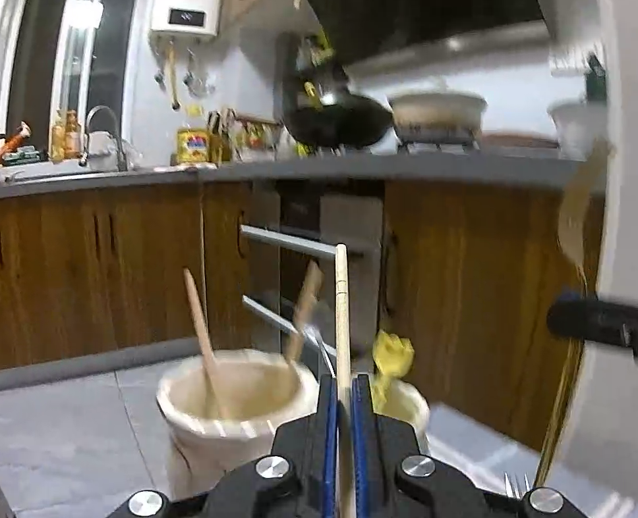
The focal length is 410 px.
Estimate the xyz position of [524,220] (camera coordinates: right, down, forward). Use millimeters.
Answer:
(269, -54, 484)

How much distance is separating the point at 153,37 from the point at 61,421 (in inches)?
72.30

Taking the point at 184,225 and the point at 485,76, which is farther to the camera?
the point at 184,225

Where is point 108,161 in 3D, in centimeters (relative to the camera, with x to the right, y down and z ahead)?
(-101.5, -48.4, 173.4)

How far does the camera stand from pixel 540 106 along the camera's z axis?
950mm

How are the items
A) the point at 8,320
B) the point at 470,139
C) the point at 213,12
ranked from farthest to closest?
the point at 213,12
the point at 8,320
the point at 470,139

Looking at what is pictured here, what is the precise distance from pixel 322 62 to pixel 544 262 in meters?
1.43

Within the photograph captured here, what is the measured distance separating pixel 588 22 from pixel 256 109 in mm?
1590

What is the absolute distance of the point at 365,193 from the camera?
0.77m

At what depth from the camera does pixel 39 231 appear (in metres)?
1.24

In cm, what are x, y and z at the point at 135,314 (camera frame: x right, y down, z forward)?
(-74.0, 21.0, 150.4)

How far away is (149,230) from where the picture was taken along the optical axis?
1.49 meters

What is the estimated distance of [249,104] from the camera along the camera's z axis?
194.8cm

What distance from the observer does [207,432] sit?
0.16 m

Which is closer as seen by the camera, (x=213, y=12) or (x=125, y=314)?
(x=125, y=314)

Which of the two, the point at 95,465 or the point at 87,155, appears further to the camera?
the point at 87,155

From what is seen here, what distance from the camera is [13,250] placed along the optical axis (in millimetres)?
1183

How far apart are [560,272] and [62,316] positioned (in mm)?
1579

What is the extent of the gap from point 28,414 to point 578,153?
169.0 centimetres

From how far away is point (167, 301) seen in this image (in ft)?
5.16

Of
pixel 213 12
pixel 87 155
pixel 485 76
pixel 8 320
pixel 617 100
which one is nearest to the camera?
pixel 617 100

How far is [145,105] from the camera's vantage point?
1.89 metres

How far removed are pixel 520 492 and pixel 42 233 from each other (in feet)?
5.14
